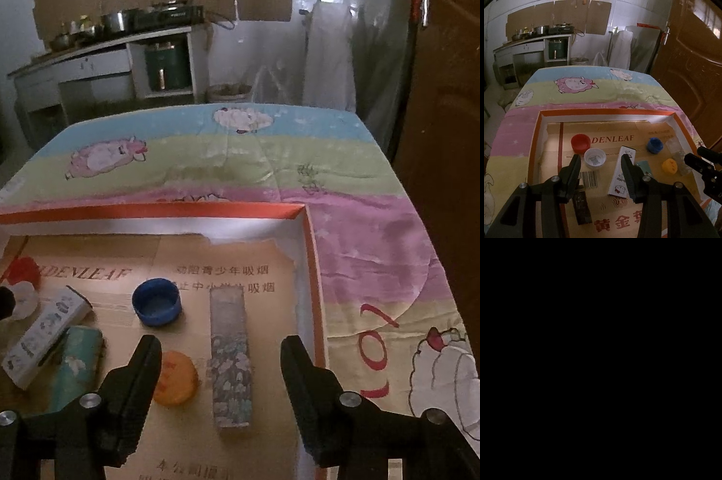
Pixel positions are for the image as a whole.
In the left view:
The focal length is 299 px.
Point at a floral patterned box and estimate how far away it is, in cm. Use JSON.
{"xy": [229, 359], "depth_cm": 14.4}
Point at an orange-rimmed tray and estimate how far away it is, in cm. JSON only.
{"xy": [313, 272], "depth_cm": 16.7}
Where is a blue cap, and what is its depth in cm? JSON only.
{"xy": [156, 301], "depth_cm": 18.5}
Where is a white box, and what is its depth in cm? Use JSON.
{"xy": [48, 338], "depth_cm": 16.3}
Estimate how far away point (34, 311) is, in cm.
19.1
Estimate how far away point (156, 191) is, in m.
0.283
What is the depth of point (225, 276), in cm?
20.2
